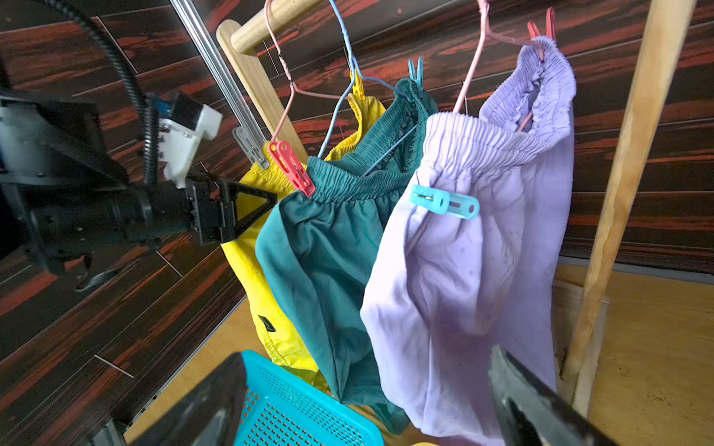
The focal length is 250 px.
(1) Point x=396, y=276 is how far from the camera, in centimetres? Just the number.
Solution: 15.7
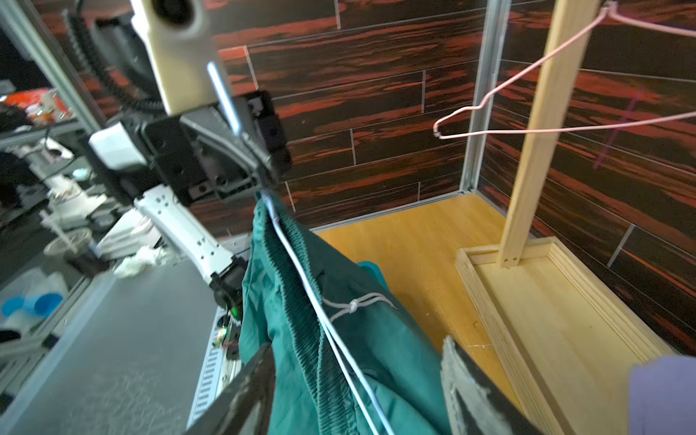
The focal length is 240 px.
(2) Point x=586, y=193 is how far from the camera, in centimetres? Just the number.
Solution: 52.6
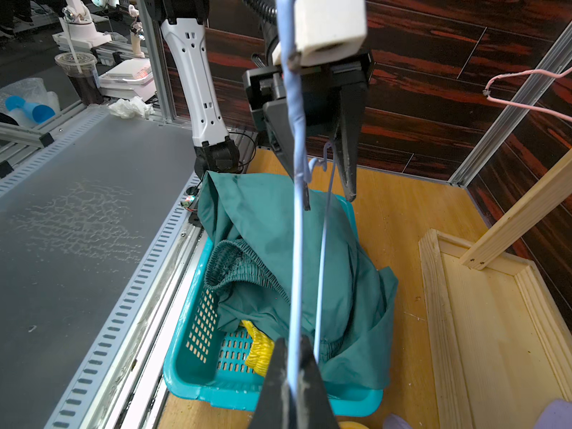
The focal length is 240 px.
(3) Point x=31, y=202 is how far from the camera, in centimetres? Just the number.
Solution: 51.5
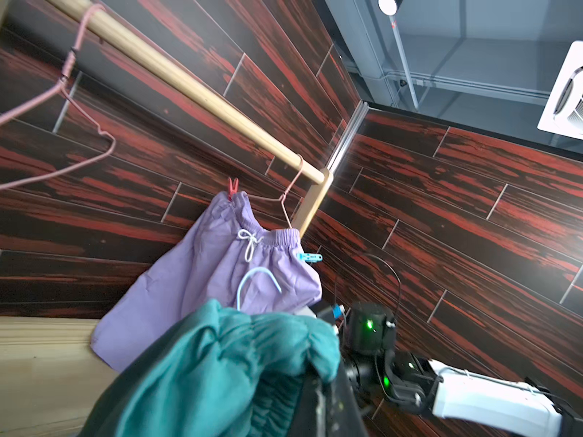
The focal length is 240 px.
(4) Point x=207, y=158 is how far from the camera, in centimetres? Just the number.
Solution: 66.2
